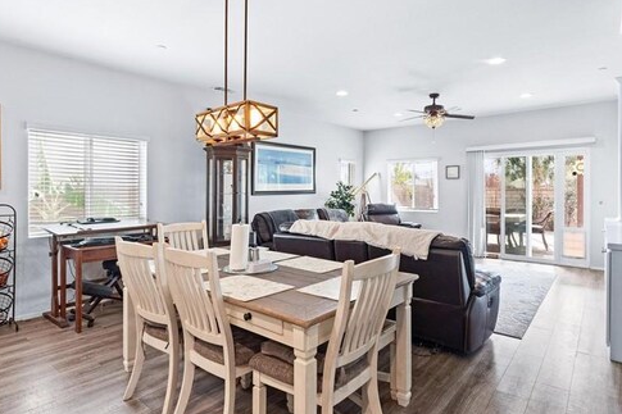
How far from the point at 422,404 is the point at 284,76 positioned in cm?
377

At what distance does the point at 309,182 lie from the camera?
721 cm

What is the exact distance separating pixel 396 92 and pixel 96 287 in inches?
176

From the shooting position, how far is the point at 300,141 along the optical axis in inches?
274

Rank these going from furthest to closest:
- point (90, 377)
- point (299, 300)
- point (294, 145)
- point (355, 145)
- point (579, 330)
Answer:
point (355, 145) → point (294, 145) → point (579, 330) → point (90, 377) → point (299, 300)

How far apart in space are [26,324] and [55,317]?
0.81 ft

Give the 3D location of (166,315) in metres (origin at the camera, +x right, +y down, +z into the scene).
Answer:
(-0.84, 0.63, 2.25)

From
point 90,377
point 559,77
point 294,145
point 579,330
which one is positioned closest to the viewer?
point 90,377

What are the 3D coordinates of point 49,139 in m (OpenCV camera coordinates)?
(-2.76, -0.73, 4.01)

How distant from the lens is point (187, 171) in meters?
5.17

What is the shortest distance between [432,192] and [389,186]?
3.44 ft

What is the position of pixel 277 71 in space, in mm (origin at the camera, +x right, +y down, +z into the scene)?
(-392, -1630, 4386)

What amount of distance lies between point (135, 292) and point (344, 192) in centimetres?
567

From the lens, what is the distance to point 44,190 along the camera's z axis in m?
4.01

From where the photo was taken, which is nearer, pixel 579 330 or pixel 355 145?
pixel 579 330

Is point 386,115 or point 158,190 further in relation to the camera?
point 386,115

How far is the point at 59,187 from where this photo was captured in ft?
13.5

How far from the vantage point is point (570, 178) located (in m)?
6.12

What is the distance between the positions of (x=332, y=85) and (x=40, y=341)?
13.6ft

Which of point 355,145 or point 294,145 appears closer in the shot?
point 294,145

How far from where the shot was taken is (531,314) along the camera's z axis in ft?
12.9

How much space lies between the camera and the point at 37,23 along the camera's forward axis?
3.18m

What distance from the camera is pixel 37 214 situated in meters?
3.99
